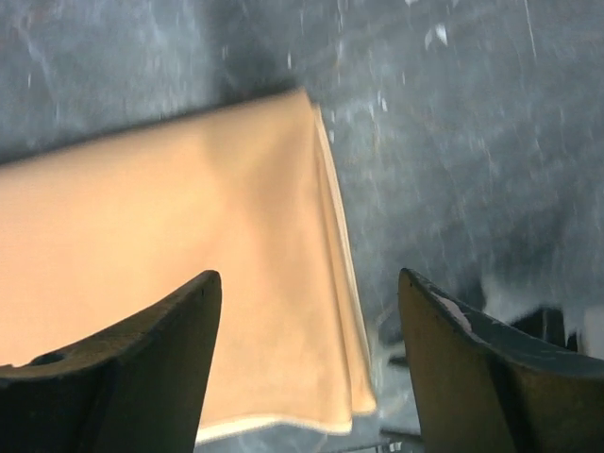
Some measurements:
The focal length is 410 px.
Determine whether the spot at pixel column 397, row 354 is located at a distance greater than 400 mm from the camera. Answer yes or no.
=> no
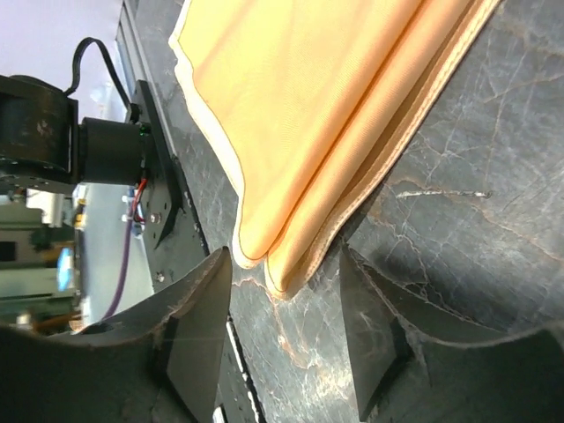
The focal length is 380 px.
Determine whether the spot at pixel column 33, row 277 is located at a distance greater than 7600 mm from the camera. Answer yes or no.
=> no
